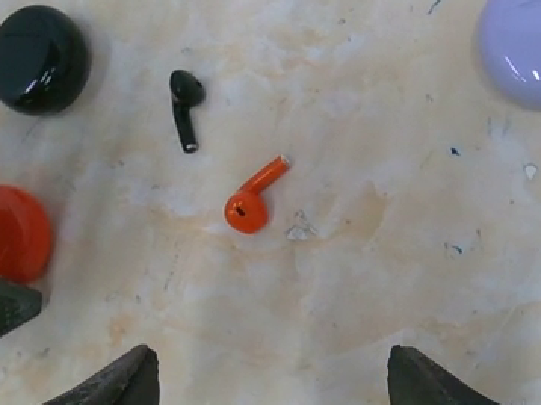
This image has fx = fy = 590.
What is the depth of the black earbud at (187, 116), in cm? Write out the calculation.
Real size ~ 3.1 cm
Opposite edges: (187, 71), (187, 151)
Size in pixels = 151 - 71 = 80 px
Distance from the camera = focal length * real size / size in pixels = 590 * 3.1 / 80 = 22.9 cm
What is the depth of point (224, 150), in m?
0.239
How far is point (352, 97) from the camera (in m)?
0.221
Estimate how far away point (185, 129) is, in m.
0.241
